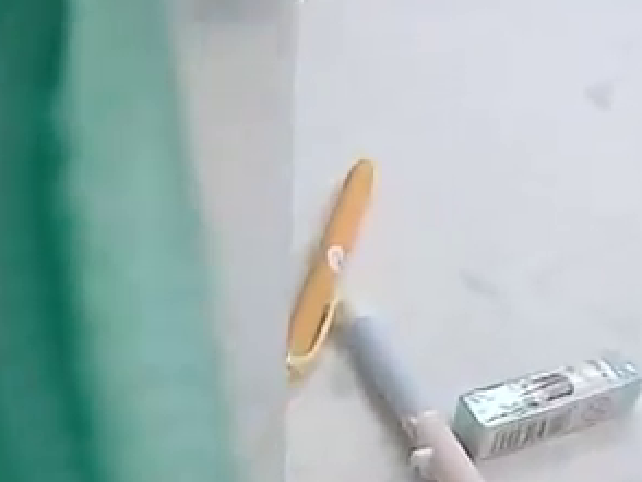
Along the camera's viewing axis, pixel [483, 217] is four hundred thirteen millimetres out.
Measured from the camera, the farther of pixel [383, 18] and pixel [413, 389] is pixel [383, 18].
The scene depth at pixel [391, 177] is four hundred thirty-five millimetres.
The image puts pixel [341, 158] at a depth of four hundred forty-six millimetres.
